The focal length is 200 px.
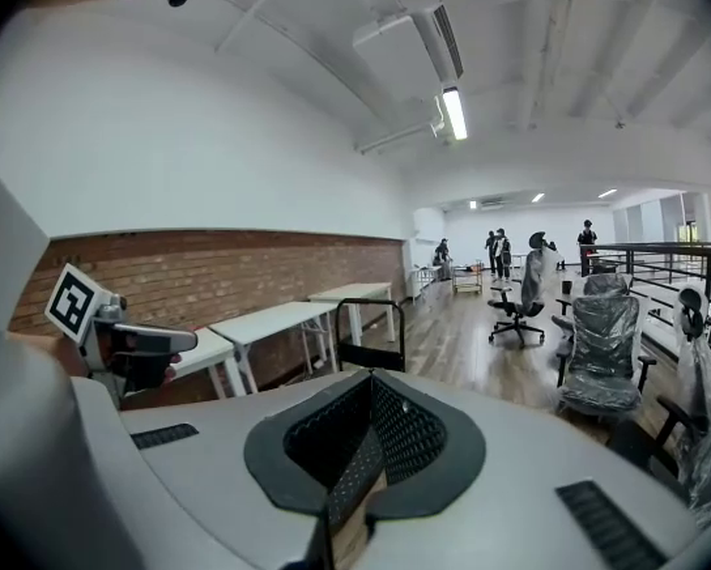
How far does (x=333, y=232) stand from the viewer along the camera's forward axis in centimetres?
220.1

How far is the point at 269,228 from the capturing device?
154.3 centimetres

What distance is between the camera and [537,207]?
3.762 metres

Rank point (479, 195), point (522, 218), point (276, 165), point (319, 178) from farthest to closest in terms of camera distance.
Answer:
point (522, 218) → point (479, 195) → point (319, 178) → point (276, 165)

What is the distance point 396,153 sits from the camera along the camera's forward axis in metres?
3.316

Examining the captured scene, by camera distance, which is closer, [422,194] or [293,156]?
[293,156]

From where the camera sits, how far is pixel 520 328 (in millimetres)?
1839

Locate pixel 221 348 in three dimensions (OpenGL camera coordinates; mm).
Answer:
(-642, -305, -838)

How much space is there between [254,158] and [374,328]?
258.2 centimetres

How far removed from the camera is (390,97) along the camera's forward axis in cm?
198.1

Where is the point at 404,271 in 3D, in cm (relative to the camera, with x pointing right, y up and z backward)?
(108.7, 30.2, -428.2)

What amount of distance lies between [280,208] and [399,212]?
2759 millimetres

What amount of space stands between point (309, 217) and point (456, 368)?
2.029m

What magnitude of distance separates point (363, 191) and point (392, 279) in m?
1.768

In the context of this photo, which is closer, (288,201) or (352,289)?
(288,201)

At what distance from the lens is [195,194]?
3.454 ft

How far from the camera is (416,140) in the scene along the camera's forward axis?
9.561 feet

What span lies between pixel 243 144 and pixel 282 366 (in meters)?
1.965

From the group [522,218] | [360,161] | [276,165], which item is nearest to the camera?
[276,165]

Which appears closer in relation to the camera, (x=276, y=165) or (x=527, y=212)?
(x=276, y=165)

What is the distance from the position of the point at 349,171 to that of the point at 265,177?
1.324m

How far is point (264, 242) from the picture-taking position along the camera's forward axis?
5.418 ft

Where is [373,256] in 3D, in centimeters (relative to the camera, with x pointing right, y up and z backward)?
(28.7, 45.7, -317.8)
